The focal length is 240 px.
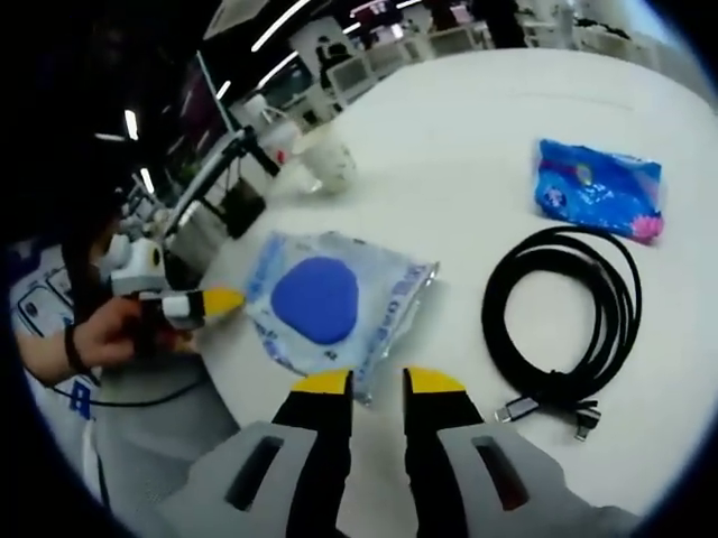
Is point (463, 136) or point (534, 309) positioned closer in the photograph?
point (534, 309)

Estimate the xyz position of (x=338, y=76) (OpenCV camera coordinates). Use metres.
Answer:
(-0.319, -1.866, 1.845)

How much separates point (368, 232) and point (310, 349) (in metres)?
0.122

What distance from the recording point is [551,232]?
5.19 inches

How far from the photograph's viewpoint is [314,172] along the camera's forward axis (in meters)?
0.280

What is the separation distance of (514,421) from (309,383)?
0.108 meters

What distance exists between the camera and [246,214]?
41.1 centimetres

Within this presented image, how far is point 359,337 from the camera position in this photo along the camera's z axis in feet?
0.523

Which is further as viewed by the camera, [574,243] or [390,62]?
[390,62]

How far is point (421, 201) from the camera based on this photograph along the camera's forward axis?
22.2cm

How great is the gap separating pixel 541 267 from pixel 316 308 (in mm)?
171

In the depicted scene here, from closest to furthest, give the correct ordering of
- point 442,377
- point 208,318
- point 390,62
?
point 442,377 → point 208,318 → point 390,62

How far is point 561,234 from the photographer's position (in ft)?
0.415

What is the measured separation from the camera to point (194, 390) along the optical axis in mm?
194

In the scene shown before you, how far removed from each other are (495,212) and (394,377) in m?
0.147

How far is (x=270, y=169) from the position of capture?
61.3cm

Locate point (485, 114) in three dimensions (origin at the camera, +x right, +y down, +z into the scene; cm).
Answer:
(16.6, -21.3, 26.6)

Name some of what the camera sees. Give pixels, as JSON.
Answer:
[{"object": "small blue packet", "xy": [595, 185]}, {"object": "coiled black cable", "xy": [561, 314]}]
